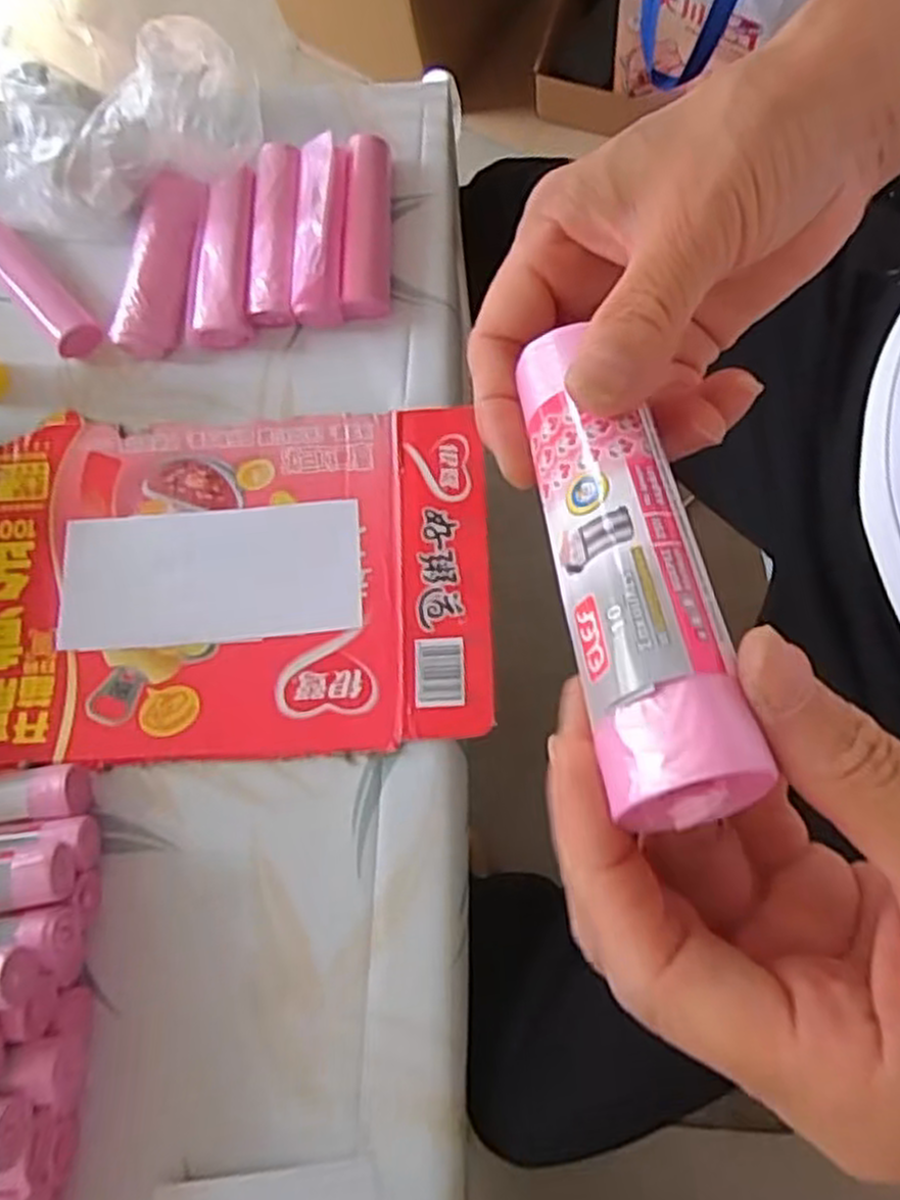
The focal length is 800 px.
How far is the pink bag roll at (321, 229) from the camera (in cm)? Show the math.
Opposite edges: (323, 132), (319, 327)
Actual size ≈ 12.3 cm
Size in pixels = sqrt((323 - 319)^2 + (327 - 132)^2) = 195 px
Distance from the camera = focal length * actual size / size in pixels = 800 * 12.3 / 195 = 50.5 cm
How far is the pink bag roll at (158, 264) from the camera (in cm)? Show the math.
Opposite edges: (186, 176), (139, 360)
Actual size ≈ 12.2 cm
Size in pixels = sqrt((186 - 139)^2 + (360 - 176)^2) = 190 px
Distance from the camera = focal length * actual size / size in pixels = 800 * 12.2 / 190 = 51.4 cm
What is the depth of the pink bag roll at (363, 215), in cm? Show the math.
Opposite edges: (370, 134), (364, 320)
Actual size ≈ 12.2 cm
Size in pixels = sqrt((370 - 364)^2 + (320 - 134)^2) = 186 px
Distance from the camera = focal length * actual size / size in pixels = 800 * 12.2 / 186 = 52.5 cm
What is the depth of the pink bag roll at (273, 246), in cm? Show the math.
Opposite edges: (275, 142), (268, 327)
Actual size ≈ 12.0 cm
Size in pixels = sqrt((275 - 268)^2 + (327 - 142)^2) = 185 px
Distance from the camera = focal length * actual size / size in pixels = 800 * 12.0 / 185 = 51.9 cm
